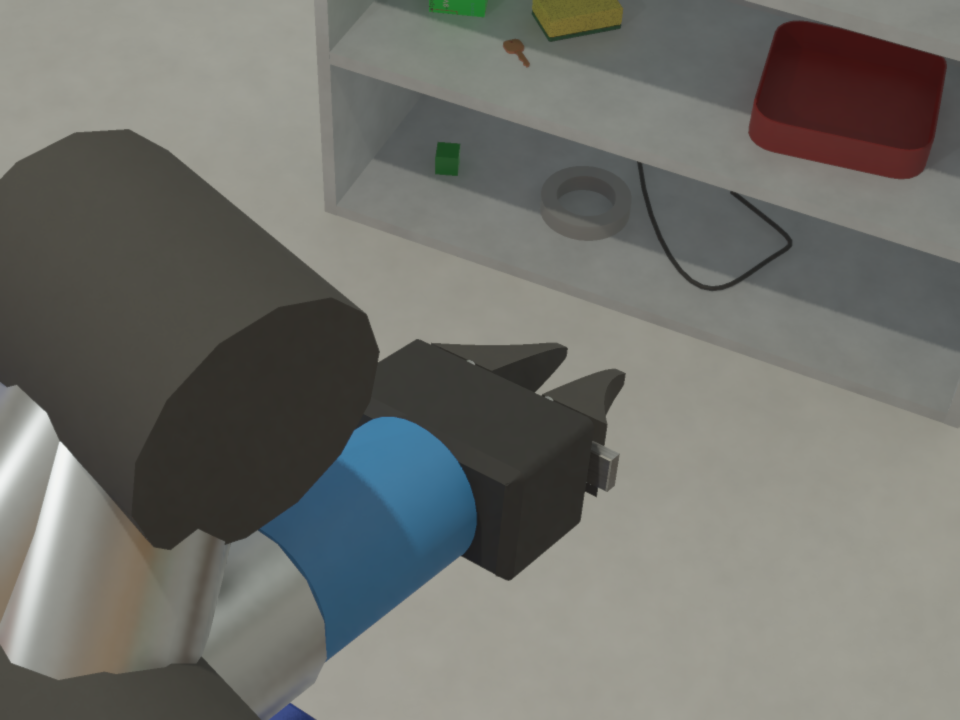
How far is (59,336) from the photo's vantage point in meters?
0.380

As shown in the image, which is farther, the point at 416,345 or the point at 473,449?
the point at 416,345

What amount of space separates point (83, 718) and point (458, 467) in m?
0.161

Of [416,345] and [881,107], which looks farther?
[881,107]

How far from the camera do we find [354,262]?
77.58 inches

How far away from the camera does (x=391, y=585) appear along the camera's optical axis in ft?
1.587

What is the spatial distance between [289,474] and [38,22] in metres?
2.021

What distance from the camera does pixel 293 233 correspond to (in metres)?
2.002

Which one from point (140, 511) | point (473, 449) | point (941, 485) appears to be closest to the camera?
point (140, 511)

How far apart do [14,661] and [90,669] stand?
0.020 metres

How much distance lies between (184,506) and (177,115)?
1830 mm

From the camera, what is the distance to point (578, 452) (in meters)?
0.531

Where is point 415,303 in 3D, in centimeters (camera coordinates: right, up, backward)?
(-7.9, 6.9, -192.6)

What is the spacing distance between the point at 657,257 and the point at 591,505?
0.388 meters

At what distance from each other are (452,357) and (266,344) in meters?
0.188

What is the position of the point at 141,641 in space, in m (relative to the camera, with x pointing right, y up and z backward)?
(-0.085, -0.071, -0.397)

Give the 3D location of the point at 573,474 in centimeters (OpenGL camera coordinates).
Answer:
(3.2, -3.9, -53.4)

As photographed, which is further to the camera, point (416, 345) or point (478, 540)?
point (416, 345)

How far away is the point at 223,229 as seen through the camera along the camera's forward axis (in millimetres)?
393

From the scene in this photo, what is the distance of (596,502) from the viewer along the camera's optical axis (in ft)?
5.681

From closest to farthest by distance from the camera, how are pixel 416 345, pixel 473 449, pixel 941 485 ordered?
pixel 473 449
pixel 416 345
pixel 941 485

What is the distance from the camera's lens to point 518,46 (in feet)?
6.073

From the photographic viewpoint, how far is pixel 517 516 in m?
0.512
